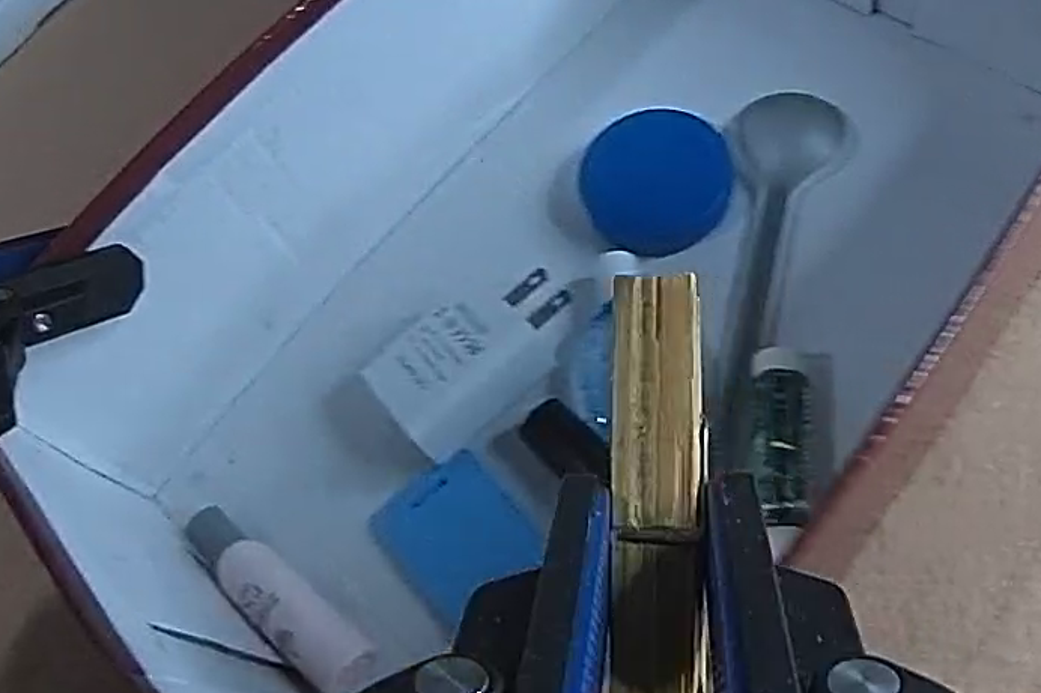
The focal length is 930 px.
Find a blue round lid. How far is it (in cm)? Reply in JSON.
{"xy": [655, 178], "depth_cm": 29.0}
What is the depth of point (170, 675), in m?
0.156
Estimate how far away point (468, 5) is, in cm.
28.1
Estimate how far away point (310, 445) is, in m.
0.271
